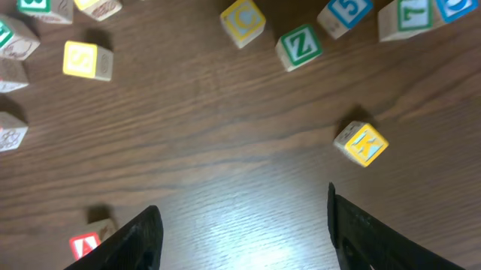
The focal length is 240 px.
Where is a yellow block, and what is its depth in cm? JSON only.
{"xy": [80, 52], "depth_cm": 22.1}
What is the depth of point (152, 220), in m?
0.09
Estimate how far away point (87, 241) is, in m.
0.24
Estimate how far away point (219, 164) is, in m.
0.26
